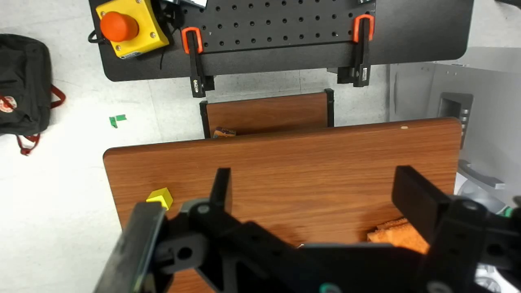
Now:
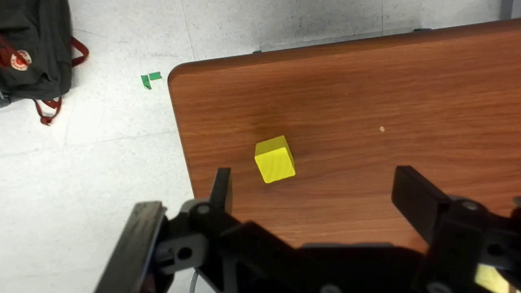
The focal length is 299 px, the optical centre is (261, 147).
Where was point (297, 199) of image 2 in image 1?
hidden
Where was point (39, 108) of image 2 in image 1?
[20, 141]
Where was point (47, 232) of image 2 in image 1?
[19, 249]
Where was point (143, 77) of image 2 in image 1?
[111, 118]
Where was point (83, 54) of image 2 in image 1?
[60, 99]
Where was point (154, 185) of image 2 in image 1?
hidden
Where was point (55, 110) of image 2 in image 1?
[34, 143]
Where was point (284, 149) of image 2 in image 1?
[161, 196]
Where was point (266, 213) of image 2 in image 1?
hidden
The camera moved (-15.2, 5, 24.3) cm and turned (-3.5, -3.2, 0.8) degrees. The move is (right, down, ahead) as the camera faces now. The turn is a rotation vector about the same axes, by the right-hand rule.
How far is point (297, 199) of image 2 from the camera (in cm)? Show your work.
Match in image 1: hidden, so can't triangulate
Estimated depth ≈ 30.8 cm
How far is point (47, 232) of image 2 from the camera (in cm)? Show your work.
Match in image 1: (19, 249)
Lens distortion: small
Corrected for the turn = (19, 249) rotated by (3.5, 3.2, -0.8) degrees = (51, 228)
Disparity in x = 51 - 47 = 4 px, too small to triangulate
Estimated depth ≈ 131.8 cm
